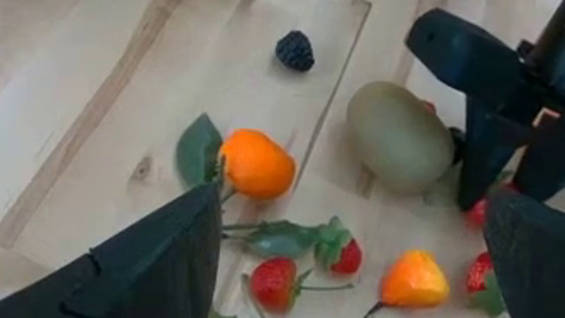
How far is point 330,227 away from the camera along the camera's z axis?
1.013ft

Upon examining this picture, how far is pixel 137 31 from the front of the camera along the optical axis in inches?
13.72

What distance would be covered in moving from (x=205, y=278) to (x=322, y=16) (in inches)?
12.63

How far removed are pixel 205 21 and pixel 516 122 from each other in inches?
8.14

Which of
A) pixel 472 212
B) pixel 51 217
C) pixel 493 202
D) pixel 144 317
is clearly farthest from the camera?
pixel 472 212

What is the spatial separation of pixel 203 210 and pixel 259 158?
0.194 meters

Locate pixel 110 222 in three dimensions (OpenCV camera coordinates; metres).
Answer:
(-0.090, 0.033, 0.296)

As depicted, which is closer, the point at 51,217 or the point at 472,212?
the point at 51,217

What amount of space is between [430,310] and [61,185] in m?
0.215

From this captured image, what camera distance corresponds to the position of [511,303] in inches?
3.80

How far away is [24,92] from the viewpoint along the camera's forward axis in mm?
315

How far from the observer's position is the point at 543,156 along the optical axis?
0.319m

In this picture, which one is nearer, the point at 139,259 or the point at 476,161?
the point at 139,259

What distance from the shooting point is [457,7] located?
1.398ft

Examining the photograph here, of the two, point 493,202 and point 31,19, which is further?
point 31,19

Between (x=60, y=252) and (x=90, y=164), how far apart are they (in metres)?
0.050

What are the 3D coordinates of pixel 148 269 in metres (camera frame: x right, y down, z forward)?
(-0.017, 0.014, 0.073)

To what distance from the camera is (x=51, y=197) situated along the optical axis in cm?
29.4

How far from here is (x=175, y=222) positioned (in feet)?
0.292

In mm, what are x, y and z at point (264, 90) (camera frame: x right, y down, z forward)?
(-11, -45, 352)

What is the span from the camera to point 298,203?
1.065ft

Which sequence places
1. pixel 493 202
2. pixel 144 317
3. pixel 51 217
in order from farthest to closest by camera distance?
1. pixel 51 217
2. pixel 493 202
3. pixel 144 317

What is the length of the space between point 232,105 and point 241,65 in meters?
0.032
